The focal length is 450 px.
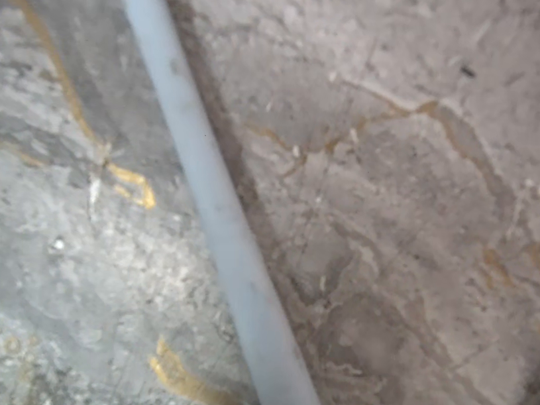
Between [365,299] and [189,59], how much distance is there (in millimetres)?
52

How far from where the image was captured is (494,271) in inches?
3.25

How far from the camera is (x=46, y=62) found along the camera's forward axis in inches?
3.27

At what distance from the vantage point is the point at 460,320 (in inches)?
3.36

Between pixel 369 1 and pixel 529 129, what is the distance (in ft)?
0.113

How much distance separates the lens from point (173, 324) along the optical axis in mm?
92

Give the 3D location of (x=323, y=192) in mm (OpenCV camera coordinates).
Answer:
(10, -1, 83)

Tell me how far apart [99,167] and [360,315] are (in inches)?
2.23

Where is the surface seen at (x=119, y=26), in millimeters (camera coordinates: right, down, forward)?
(-25, -27, 80)

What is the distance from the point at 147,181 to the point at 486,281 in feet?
0.222

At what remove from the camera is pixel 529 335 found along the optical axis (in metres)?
0.085

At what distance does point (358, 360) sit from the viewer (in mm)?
90

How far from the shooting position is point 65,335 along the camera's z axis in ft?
0.313

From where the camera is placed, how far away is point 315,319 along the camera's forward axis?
89 millimetres

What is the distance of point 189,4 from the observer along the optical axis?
7.8cm

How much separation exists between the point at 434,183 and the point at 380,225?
1.2cm

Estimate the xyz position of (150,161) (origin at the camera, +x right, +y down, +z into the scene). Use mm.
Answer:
(-22, -6, 85)

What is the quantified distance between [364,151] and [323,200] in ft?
0.036
